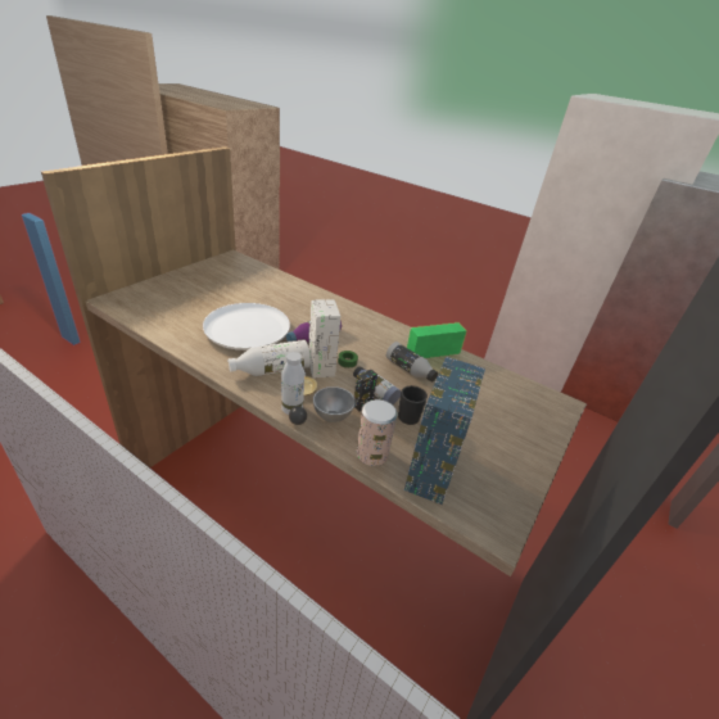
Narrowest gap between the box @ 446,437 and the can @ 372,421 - 52 mm
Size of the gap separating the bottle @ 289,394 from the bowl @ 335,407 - 24 mm
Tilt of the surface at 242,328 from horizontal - 0°
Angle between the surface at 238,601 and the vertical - 0°
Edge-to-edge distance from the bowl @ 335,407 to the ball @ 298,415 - 18 mm
